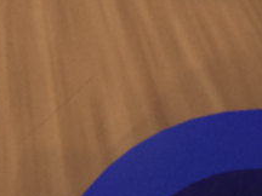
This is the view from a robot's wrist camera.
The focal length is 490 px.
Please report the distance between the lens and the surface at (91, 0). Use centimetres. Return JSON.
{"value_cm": 22.7}
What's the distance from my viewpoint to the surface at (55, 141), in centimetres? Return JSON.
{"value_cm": 18.4}
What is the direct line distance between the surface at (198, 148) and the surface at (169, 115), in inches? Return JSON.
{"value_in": 1.5}
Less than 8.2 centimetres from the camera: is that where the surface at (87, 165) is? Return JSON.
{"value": false}
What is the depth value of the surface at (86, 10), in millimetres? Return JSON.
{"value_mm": 224}
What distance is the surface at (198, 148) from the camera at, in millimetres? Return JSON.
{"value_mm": 145}
